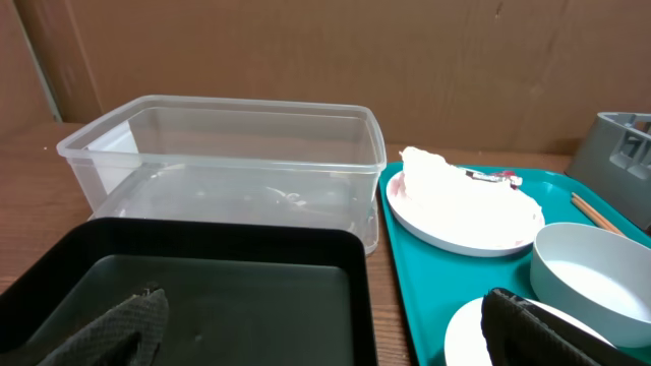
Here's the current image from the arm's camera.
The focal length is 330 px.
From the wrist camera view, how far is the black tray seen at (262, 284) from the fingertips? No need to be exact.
23 cm

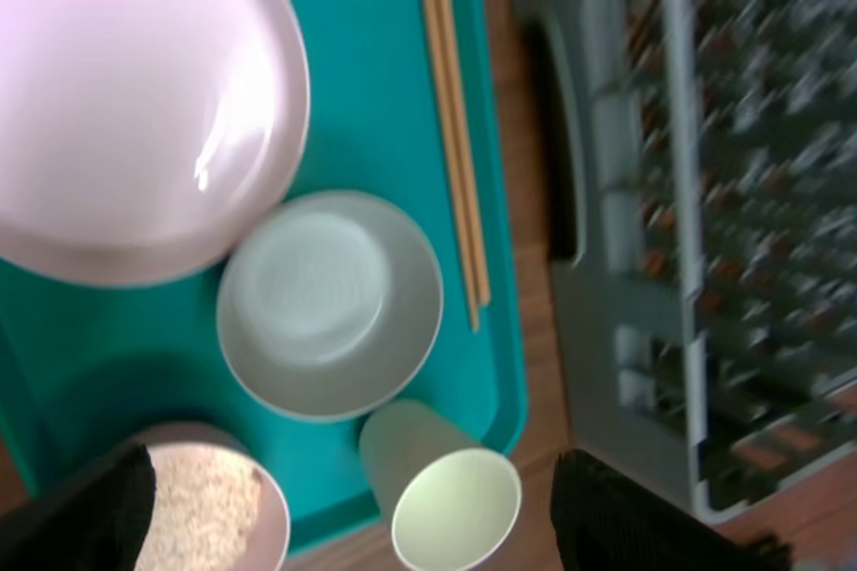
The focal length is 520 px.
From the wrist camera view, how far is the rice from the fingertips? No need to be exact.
23 cm

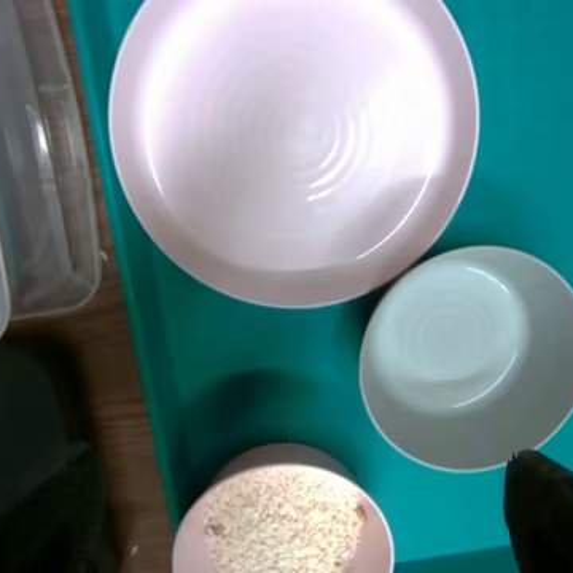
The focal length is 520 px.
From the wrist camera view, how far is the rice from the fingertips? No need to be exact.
24 cm

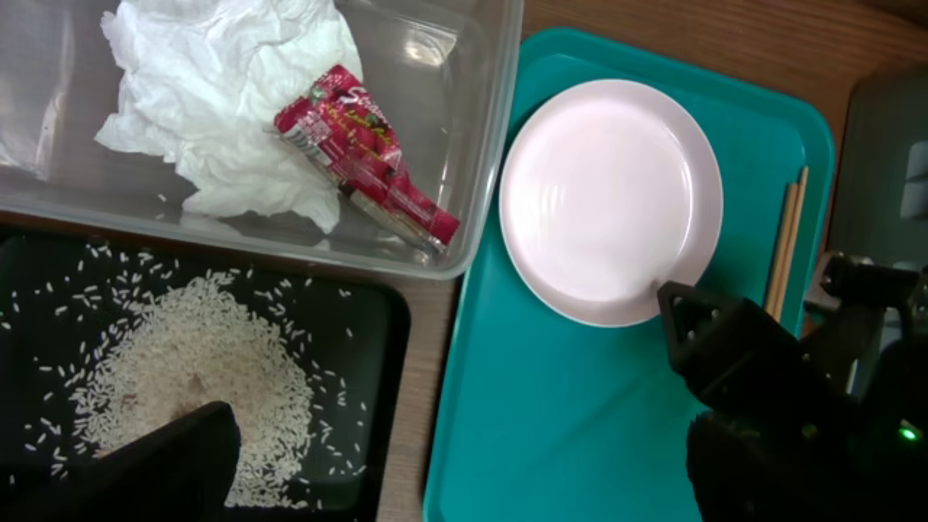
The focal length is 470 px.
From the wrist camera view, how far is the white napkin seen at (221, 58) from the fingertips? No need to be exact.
29 cm

